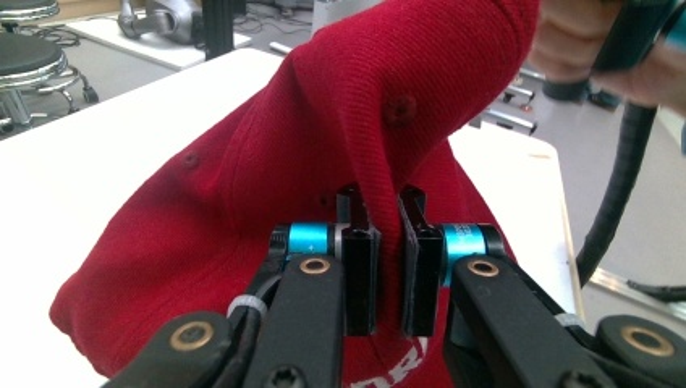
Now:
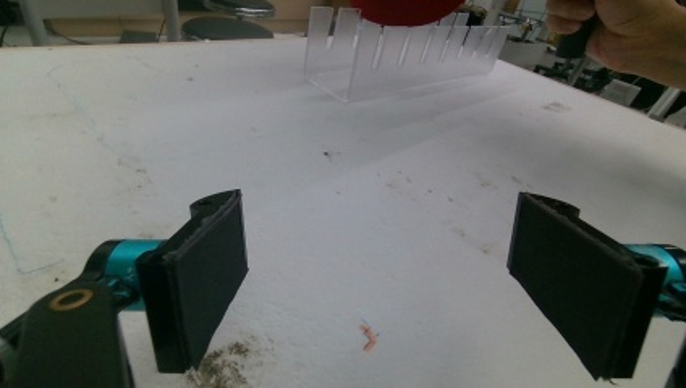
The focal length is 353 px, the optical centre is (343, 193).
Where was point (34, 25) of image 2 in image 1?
out of view
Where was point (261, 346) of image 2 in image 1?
out of view
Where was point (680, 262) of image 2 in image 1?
on the gripper
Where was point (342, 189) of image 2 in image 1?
out of view
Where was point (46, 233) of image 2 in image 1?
out of view
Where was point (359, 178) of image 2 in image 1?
out of view
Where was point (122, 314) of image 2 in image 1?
out of view
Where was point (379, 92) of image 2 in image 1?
hidden
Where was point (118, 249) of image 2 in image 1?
on the gripper
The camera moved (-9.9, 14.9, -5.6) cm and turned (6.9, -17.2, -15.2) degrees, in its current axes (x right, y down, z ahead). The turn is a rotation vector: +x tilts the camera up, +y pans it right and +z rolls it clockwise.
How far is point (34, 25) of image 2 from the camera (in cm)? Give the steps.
In image 1: out of view, so can't triangulate
Estimated depth ~ 134.8 cm
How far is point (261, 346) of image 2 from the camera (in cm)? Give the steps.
In image 1: out of view, so can't triangulate
Estimated depth ~ 13.0 cm
